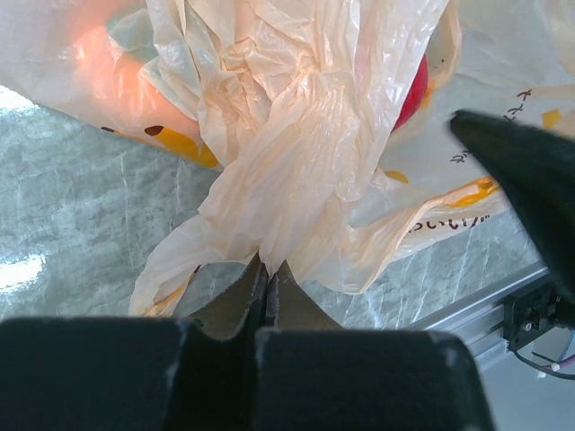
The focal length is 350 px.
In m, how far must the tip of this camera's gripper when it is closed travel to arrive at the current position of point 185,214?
0.086

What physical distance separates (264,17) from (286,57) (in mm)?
18

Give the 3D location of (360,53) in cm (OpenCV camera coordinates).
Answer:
(2.7, -5.9, 12.6)

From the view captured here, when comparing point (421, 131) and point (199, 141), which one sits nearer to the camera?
point (199, 141)

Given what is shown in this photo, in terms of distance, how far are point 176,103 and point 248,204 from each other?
0.074 metres

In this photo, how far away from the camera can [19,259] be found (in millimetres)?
179

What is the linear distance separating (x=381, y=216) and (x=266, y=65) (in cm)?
10.9

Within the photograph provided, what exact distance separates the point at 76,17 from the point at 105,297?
0.482 feet

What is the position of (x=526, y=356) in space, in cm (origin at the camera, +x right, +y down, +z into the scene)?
(29.2, 16.8, 42.3)

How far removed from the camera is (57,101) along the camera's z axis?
0.171 m

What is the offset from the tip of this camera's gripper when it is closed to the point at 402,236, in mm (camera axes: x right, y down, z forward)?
(71, -7, 47)

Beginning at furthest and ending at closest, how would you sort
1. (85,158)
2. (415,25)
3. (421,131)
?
(421,131) → (85,158) → (415,25)

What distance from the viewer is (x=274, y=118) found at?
0.441ft

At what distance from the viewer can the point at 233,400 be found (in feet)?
0.197

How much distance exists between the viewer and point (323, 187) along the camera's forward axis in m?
0.133

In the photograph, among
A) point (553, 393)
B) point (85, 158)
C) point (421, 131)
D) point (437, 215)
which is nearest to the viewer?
point (85, 158)

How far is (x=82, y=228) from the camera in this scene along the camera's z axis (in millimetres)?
189

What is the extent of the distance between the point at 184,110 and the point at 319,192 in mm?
86

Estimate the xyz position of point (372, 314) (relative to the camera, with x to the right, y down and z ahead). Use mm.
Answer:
(73, 82, 298)

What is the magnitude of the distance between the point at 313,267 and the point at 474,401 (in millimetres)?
124

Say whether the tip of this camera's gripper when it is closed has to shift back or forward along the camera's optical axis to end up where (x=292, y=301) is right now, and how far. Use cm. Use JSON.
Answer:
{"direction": "back", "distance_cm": 5.7}

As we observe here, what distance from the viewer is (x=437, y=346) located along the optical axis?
32mm

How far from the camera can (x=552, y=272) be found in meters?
0.124

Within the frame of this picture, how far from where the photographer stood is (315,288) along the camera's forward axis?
267 mm

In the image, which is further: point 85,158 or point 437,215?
point 437,215

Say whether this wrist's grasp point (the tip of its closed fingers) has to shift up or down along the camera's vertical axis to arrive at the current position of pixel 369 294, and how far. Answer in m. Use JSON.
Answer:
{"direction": "down", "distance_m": 0.047}

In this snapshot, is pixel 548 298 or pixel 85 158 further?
pixel 548 298
